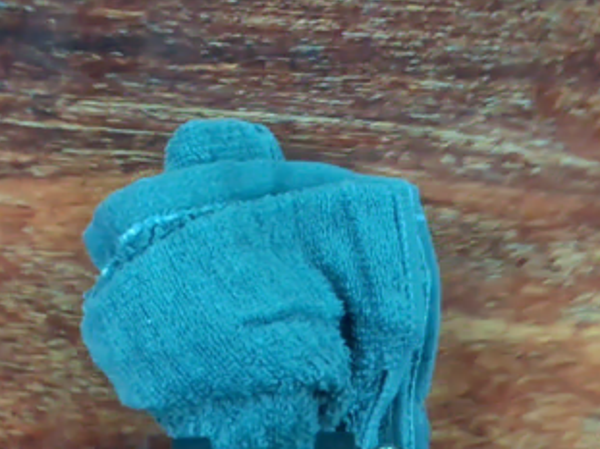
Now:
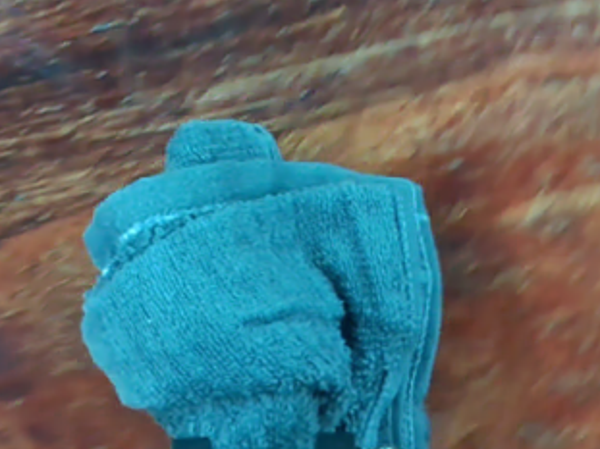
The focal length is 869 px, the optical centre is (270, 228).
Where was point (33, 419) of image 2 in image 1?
out of view
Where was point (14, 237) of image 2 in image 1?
out of view
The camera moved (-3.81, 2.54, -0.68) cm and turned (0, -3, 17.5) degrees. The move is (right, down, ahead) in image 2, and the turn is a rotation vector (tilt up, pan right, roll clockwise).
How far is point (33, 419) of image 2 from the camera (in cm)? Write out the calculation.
Same point in image 1: out of view, so can't triangulate
Depth by eye ≈ 31.0 cm
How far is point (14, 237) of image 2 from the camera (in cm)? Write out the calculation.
Same point in image 1: out of view, so can't triangulate
Depth by eye ≈ 31.8 cm
